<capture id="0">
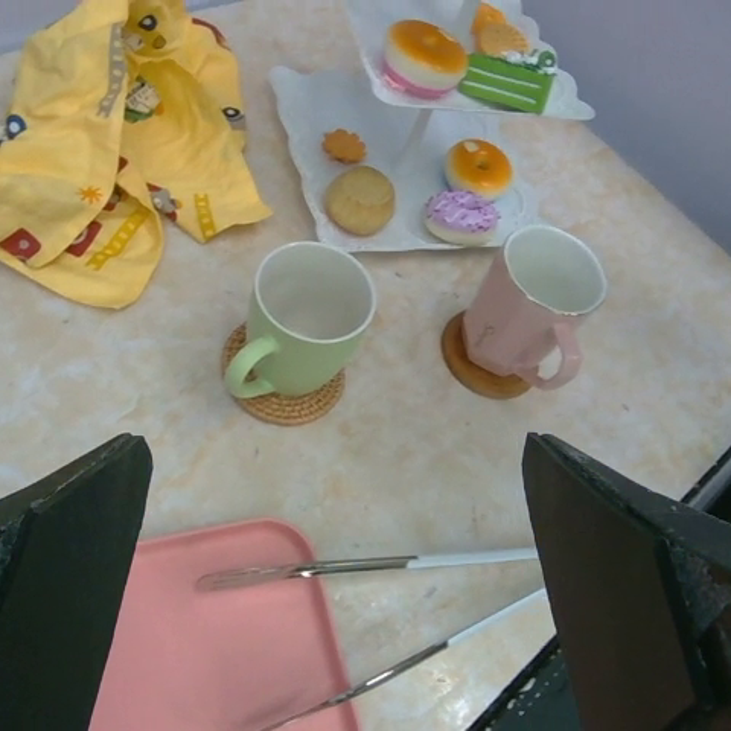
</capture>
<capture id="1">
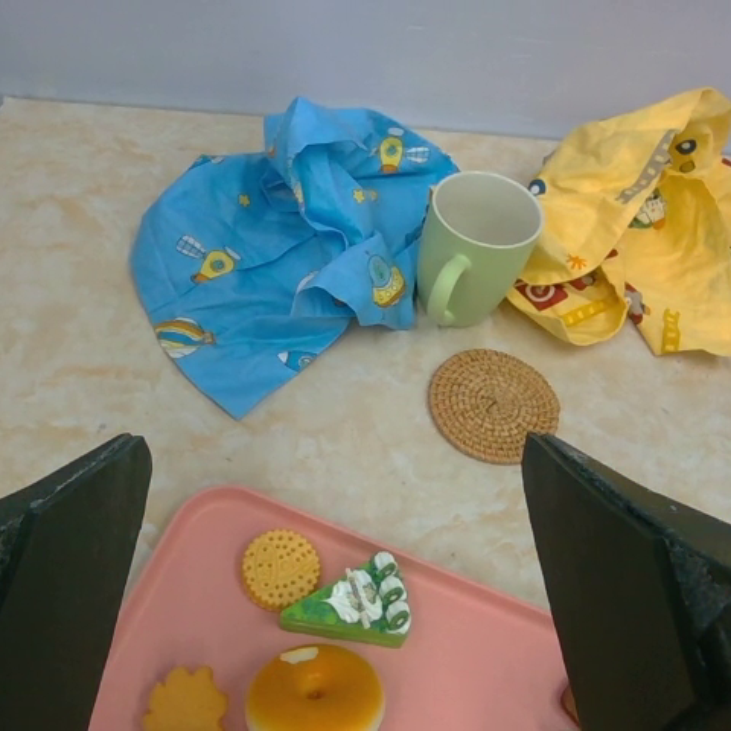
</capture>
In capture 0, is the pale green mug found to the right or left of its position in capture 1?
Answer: Left.
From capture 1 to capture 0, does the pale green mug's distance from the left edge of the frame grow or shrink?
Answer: Shrink.
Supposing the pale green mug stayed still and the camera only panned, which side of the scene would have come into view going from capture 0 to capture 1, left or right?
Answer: Left.
